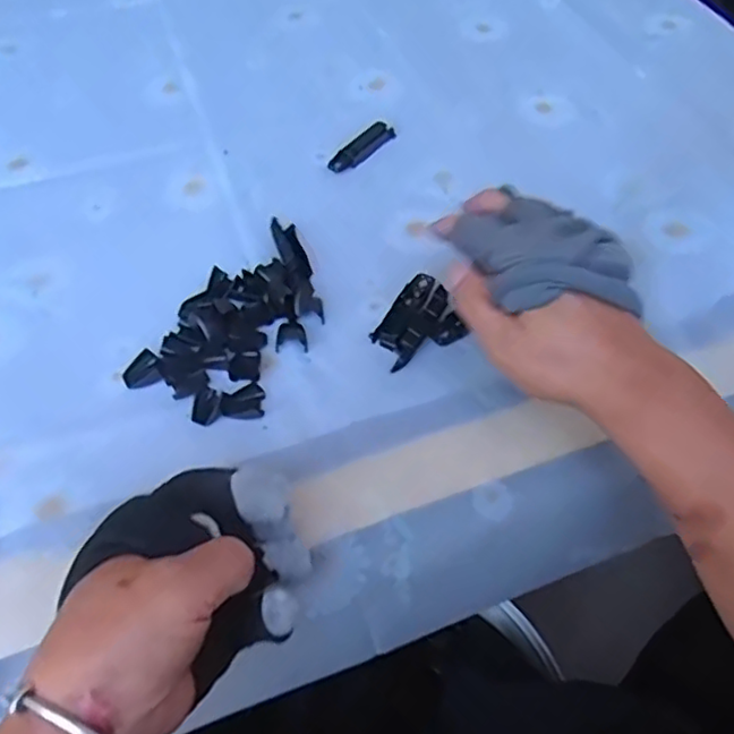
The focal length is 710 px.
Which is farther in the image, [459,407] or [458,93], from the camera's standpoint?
[458,93]

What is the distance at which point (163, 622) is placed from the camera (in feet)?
0.83

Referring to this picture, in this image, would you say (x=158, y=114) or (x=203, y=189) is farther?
(x=158, y=114)

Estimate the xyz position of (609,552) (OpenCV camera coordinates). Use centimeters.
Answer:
(14.1, 10.7, 41.0)

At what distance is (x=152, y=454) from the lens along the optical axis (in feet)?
1.28

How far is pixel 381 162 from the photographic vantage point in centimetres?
53.3

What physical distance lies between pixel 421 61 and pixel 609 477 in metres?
0.40

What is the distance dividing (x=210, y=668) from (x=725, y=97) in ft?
1.79

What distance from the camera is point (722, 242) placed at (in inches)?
17.96

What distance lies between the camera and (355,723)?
483 millimetres

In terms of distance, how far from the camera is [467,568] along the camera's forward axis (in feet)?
1.26

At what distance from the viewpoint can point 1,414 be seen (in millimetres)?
405

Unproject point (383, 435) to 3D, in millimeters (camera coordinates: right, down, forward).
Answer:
(9, 38, 398)

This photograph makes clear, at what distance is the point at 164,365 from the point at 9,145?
262mm

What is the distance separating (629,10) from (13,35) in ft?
1.83

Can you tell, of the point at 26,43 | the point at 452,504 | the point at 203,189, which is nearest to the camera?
the point at 452,504

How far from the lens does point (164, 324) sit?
1.457 feet

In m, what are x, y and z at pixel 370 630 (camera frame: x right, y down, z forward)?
(0.002, 0.140, 0.378)

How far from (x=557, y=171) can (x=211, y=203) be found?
0.25m

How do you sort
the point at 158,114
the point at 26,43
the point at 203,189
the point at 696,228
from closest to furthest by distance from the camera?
1. the point at 696,228
2. the point at 203,189
3. the point at 158,114
4. the point at 26,43

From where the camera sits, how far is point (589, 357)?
1.133ft

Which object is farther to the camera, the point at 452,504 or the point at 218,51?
the point at 218,51

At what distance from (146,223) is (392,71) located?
24.8 centimetres
